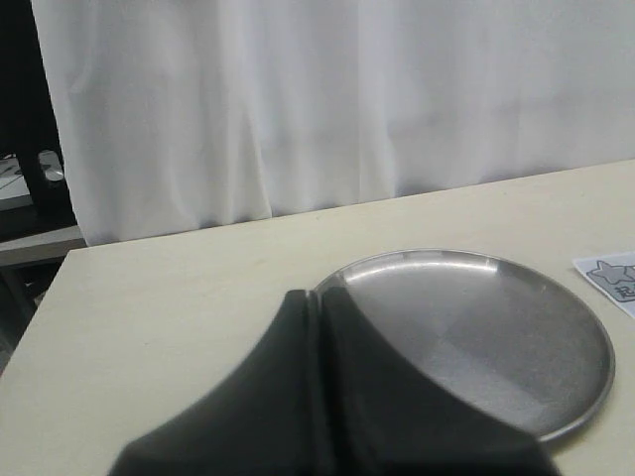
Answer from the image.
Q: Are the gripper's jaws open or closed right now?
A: They look closed
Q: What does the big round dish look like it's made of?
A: Shiny grey metal
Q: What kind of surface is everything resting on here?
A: A pale, cream-coloured tabletop
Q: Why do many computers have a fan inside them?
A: The fan moves air through the computer to keep its parts from overheating.
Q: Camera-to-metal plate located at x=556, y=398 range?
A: It's about 35.1 centimetres away.
